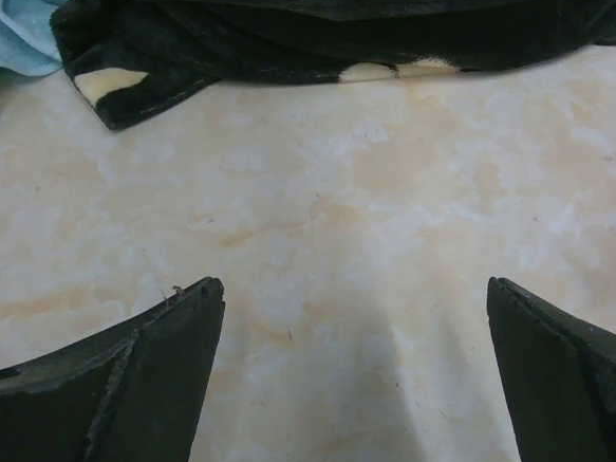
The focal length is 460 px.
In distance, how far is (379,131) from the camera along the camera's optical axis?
10.58 inches

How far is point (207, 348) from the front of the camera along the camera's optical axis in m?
0.139

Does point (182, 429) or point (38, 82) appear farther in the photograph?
point (38, 82)

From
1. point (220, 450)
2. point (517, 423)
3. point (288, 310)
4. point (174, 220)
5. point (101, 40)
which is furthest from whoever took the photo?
point (101, 40)

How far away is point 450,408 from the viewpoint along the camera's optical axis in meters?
0.185

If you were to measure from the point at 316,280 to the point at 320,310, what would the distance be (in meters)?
0.015

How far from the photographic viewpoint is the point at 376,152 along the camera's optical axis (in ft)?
0.855

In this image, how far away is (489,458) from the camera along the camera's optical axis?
6.83 inches

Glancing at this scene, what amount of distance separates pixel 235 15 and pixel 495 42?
0.497 ft

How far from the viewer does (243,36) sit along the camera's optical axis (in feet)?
0.886

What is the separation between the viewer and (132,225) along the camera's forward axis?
9.90 inches

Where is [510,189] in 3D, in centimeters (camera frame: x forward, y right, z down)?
(23.7, 11.0, -2.2)

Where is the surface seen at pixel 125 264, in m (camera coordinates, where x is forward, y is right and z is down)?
(0.240, -0.091, 0.017)

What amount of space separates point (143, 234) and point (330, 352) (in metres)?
0.118

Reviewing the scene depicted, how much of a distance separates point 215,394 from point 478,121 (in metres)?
0.207

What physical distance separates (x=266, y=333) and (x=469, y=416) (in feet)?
0.312

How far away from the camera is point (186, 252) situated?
9.42 inches

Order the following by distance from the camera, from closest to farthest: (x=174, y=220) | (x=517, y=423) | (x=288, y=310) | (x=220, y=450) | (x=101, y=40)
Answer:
(x=517, y=423) → (x=220, y=450) → (x=288, y=310) → (x=174, y=220) → (x=101, y=40)

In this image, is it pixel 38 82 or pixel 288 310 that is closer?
pixel 288 310

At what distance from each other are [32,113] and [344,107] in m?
0.198

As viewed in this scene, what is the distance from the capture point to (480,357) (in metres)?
0.194

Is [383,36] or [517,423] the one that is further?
[383,36]

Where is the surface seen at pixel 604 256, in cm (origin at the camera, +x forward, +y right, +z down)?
(21.1, 14.7, 1.3)
